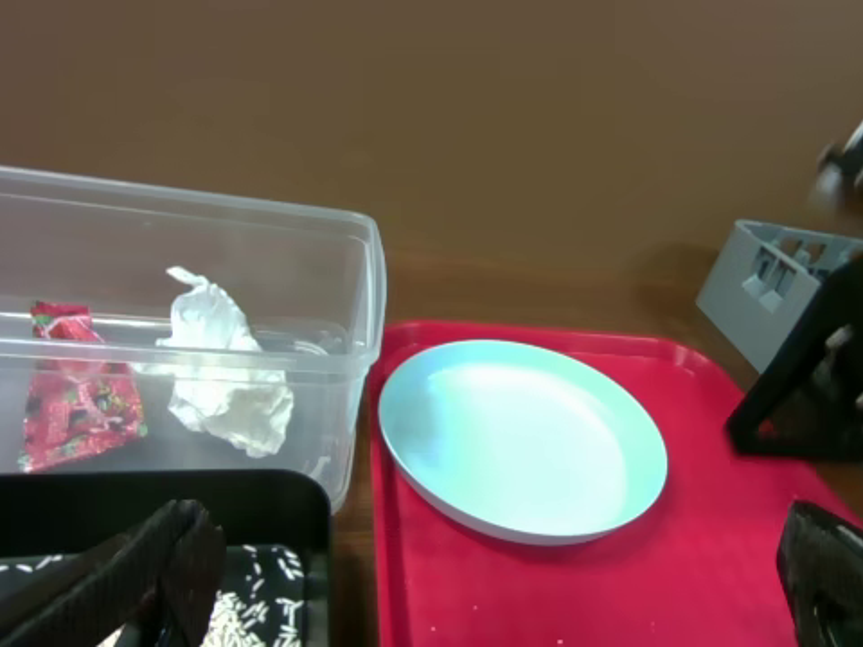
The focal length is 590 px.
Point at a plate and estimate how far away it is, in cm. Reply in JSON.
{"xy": [525, 443], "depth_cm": 38.3}
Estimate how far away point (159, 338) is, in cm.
39.6
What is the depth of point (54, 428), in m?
0.252
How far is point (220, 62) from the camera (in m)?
0.502
